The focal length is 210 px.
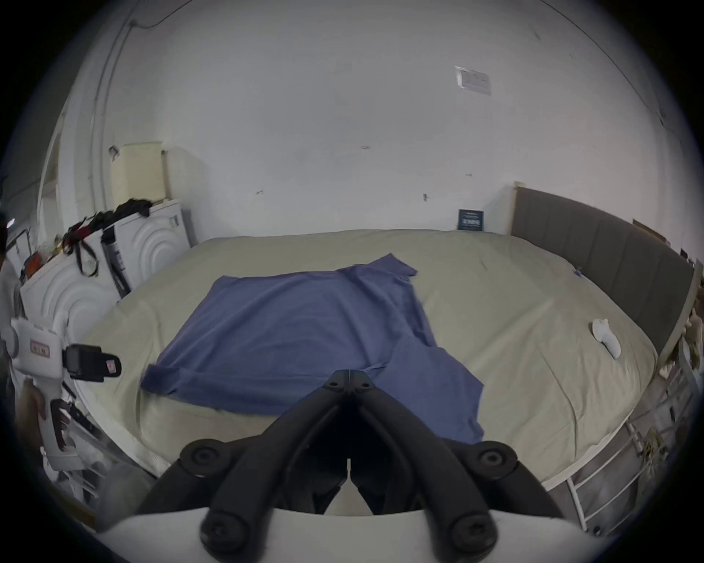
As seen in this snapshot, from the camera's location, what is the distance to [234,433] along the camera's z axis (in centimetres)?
21.7

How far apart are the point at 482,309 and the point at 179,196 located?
1883mm

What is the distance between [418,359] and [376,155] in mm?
1063

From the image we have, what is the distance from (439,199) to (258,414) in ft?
4.11

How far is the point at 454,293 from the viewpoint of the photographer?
50.8cm

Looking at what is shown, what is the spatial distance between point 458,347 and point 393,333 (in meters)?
0.13

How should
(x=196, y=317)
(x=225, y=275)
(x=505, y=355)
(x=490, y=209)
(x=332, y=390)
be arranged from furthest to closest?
(x=490, y=209), (x=225, y=275), (x=196, y=317), (x=505, y=355), (x=332, y=390)

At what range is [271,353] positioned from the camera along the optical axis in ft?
1.16

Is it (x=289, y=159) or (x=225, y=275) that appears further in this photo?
(x=289, y=159)

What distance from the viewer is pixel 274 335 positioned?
15.71 inches

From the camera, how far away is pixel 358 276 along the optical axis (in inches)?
21.34

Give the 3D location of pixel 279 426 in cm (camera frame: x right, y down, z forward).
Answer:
(-2.5, 5.1, 5.9)

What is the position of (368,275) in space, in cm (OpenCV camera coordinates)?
(4.4, -1.7, 55.2)

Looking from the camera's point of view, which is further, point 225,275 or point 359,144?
point 359,144

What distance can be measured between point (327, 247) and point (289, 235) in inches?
14.04

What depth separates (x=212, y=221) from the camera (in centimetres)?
121.2

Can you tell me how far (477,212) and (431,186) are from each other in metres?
0.34

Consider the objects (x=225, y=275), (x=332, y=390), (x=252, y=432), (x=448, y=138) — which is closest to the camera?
(x=332, y=390)

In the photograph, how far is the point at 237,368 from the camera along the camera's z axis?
1.039 feet

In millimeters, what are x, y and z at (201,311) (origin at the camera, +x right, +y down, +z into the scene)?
(-418, 83, 479)

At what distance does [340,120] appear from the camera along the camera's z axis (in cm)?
90.9

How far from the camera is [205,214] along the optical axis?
1187 mm
